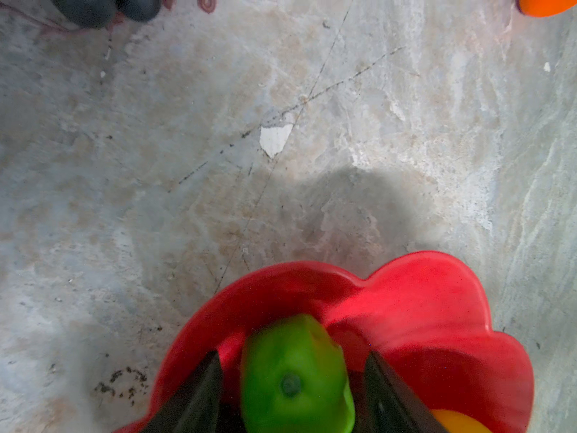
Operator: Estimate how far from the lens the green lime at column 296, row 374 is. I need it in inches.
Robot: 3.2 inches.
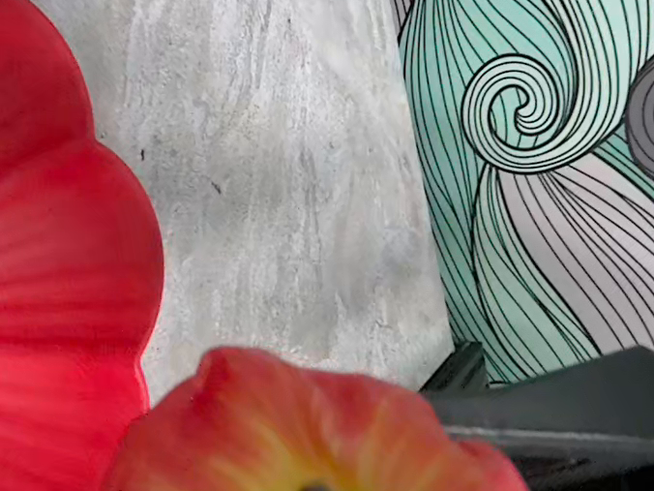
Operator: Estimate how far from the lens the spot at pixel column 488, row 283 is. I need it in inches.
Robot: 28.7 inches.
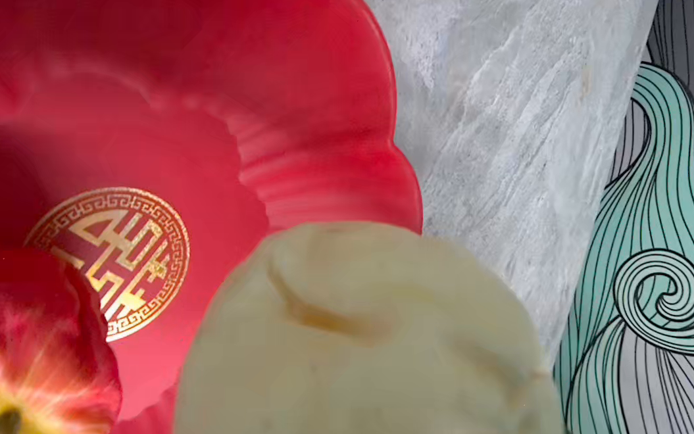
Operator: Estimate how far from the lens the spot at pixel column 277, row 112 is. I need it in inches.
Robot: 7.7 inches.
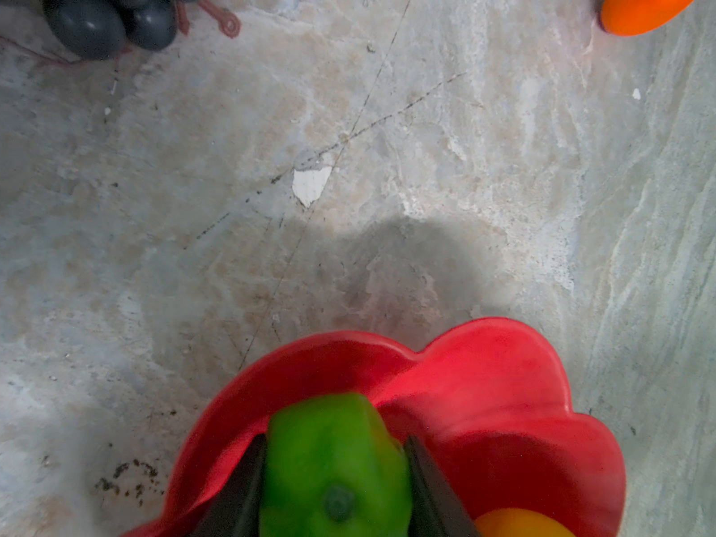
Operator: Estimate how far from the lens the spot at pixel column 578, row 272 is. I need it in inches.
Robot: 8.6 inches.
